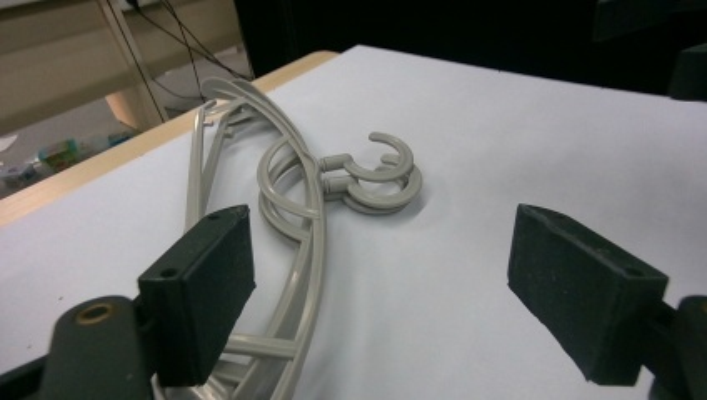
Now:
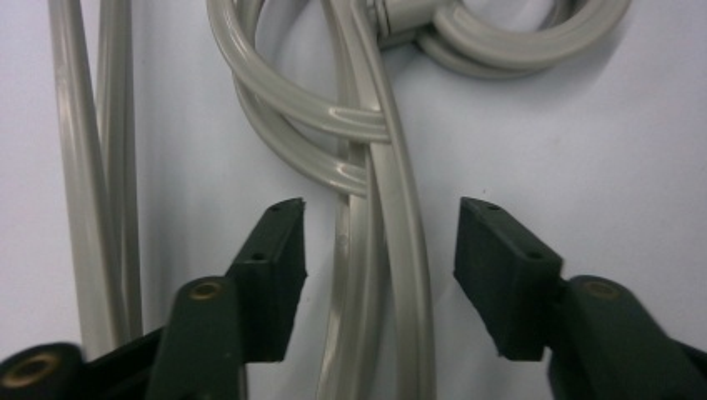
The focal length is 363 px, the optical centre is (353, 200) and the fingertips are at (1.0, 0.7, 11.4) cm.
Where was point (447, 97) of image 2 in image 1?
[353, 221]
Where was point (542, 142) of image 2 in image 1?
[390, 238]
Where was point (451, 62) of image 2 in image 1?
[355, 206]
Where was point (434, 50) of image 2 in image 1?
[349, 202]
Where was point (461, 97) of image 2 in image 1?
[359, 221]
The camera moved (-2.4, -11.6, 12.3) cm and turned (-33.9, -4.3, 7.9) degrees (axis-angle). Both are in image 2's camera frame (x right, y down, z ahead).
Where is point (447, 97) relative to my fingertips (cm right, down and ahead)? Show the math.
Same point in image 1: (353, 221)
Lens distortion: small
Without the rotation = (353, 221) rotated by (33.9, 4.3, -7.9) degrees = (370, -17)
Shift in y = -17 − 97 = -114 px
Pixels from centre = -17 − 200 = -217 px
Depth = (focal length × move down − pixels from centre × move ahead) ÷ shift = (363 × (-11.6) − (-217) × 12.3) ÷ (-114) = (-4210.8 − (-2669.1)) ÷ (-114) = -1541.7 ÷ (-114) = 13.5 cm
Right of the camera = (x − centre x) × depth ÷ focal length = (447 − 353) × 13.5 ÷ 363 = 3.5 cm
Down from the camera = (y − centre y) × depth ÷ focal length = (97 − 200) × 13.5 ÷ 363 = -3.8 cm
From the fingertips = (right, down, depth) − fingertips = (3.5, -3.8, 13.5) − (1.0, 0.7, 11.4) = (2.5, -4.5, 2.1) cm
Between the fingers? no
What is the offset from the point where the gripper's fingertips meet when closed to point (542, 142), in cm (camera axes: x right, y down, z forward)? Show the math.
Same point in image 1: (390, 238)
Lens distortion: small
Without the rotation = (390, 238) rotated by (33.9, 4.3, -7.9) degrees = (414, -2)
Shift in y = -2 − 142 = -144 px
Pixels from centre = -2 − 200 = -202 px
Depth = (focal length × move down − pixels from centre × move ahead) ÷ shift = (363 × (-11.6) − (-202) × 12.3) ÷ (-144) = (-4210.8 − (-2484.6)) ÷ (-144) = -1726.2 ÷ (-144) = 12.0 cm
Right of the camera = (x − centre x) × depth ÷ focal length = (542 − 353) × 12.0 ÷ 363 = 6.2 cm
Down from the camera = (y − centre y) × depth ÷ focal length = (142 − 200) × 12.0 ÷ 363 = -1.9 cm
From the fingertips = (right, down, depth) − fingertips = (6.2, -1.9, 12.0) − (1.0, 0.7, 11.4) = (5.2, -2.6, 0.6) cm
Between the fingers? no
